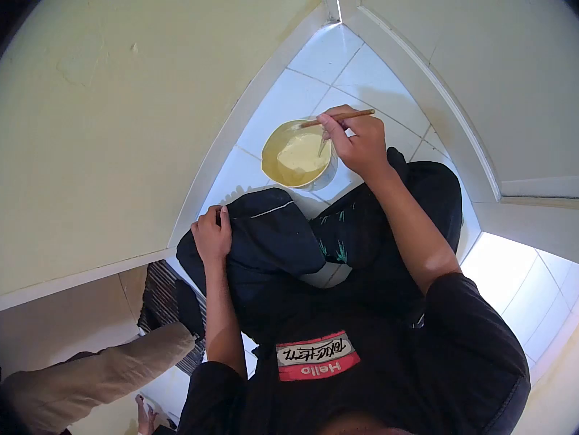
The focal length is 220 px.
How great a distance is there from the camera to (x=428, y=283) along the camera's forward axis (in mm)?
331

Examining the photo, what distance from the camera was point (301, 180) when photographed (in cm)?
55.6

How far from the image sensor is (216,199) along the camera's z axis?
27.22 inches

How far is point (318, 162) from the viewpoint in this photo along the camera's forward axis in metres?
0.54

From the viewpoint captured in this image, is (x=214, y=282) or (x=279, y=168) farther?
(x=279, y=168)

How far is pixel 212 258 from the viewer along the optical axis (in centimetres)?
46.7

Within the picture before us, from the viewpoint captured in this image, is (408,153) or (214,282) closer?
(214,282)

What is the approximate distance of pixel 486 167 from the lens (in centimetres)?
33.5

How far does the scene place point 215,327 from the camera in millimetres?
411

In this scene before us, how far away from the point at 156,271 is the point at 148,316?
30.1cm

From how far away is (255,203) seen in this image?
0.58 m

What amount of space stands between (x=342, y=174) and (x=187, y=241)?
0.45m

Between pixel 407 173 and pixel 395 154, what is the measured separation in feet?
0.15

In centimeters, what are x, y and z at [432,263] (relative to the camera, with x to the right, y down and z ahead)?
(24.1, 7.7, 31.6)

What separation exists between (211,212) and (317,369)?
39.8cm

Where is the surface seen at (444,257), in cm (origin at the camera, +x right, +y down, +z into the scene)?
(26.5, 6.7, 30.9)

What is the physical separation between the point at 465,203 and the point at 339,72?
531 mm

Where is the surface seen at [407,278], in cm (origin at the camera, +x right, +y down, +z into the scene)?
(24.9, 12.8, 41.0)

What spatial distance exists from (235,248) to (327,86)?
1.671ft

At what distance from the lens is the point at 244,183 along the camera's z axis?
25.95 inches
